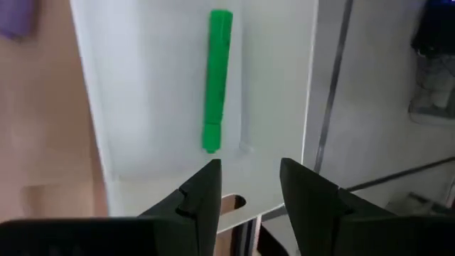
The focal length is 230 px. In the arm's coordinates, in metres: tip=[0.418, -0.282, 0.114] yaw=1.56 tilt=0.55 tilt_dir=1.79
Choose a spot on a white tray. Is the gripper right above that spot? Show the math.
White tray: at (136, 100)
Spot straight below the gripper: (177, 122)
Gap right in the picture ≈ -0.033 m
Gap up in the picture ≈ 0.022 m
Picture right, in the arm's axes = (cos(yaw), sin(yaw)) = (cos(1.56), sin(1.56)) = (0.011, 1.000)
Picture up, in the arm's axes = (-sin(yaw), cos(yaw)) = (-1.000, 0.011)
Move = gap right × picture right + gap up × picture up = -0.033 × (0.011, 1.000) + 0.022 × (-1.000, 0.011) = (-0.022, -0.033) m
Goal = tip + move = (0.418, -0.282) + (-0.022, -0.033) = (0.396, -0.315) m
Distance to move = √((-0.022)² + (-0.033)²) = 0.040 m
Lined up (within 0.02 m)? 0.040 ≥ 0.02, so no
